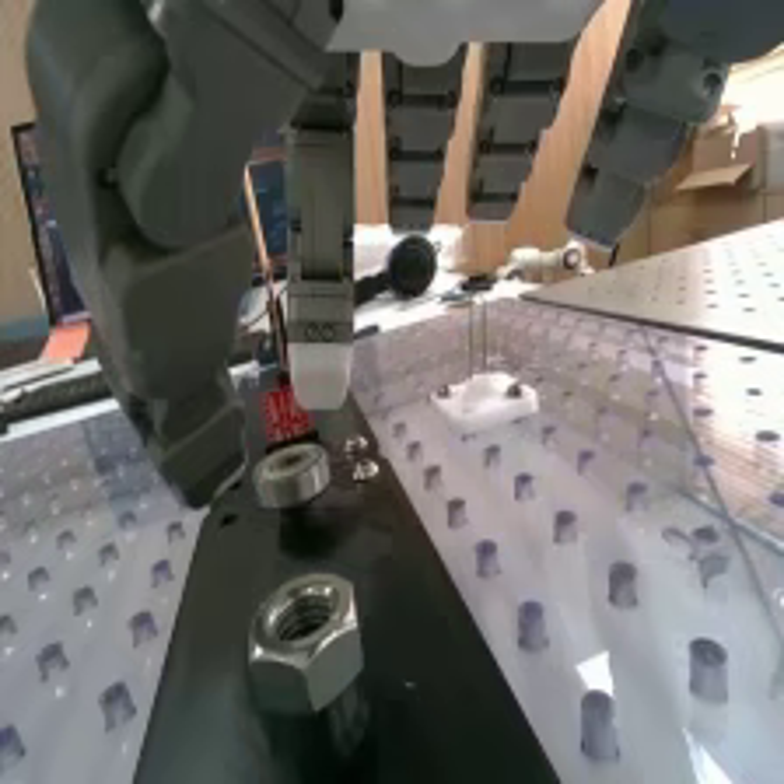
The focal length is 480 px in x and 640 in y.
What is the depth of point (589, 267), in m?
2.77
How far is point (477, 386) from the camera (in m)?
0.22
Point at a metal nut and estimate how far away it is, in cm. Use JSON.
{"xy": [306, 645], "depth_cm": 7.8}
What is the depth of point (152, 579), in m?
0.16
